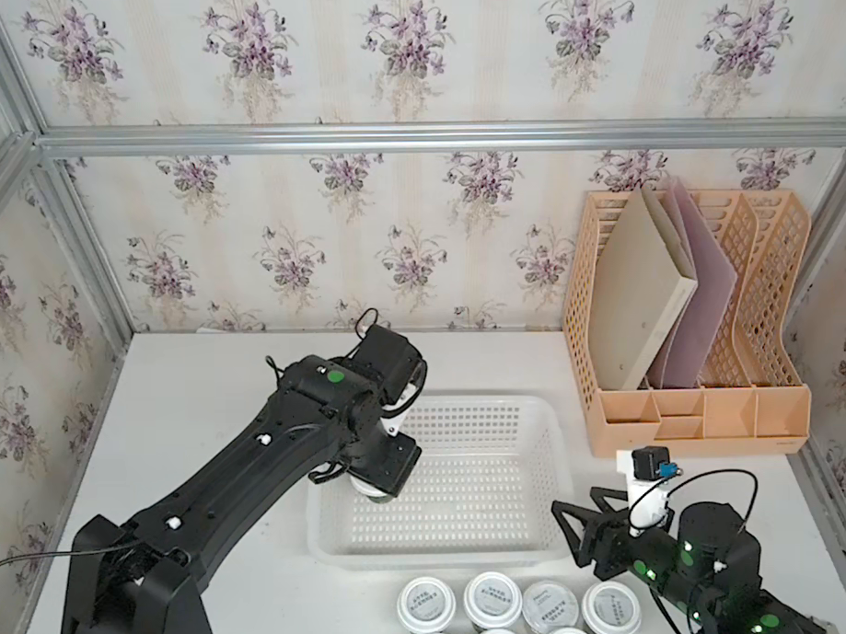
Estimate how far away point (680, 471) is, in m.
0.669
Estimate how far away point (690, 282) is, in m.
0.879
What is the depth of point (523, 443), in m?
1.040
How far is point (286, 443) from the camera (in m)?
0.543
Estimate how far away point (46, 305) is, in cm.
102.8
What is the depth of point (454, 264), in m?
1.172
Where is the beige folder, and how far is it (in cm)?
(644, 258), 95.9 cm
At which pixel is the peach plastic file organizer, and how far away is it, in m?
(677, 304), 0.901 m
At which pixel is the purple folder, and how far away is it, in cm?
(680, 355), 105.4 cm
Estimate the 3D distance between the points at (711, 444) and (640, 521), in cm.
41.3
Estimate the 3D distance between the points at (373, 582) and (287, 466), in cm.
42.7
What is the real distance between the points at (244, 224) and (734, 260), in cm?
79.9
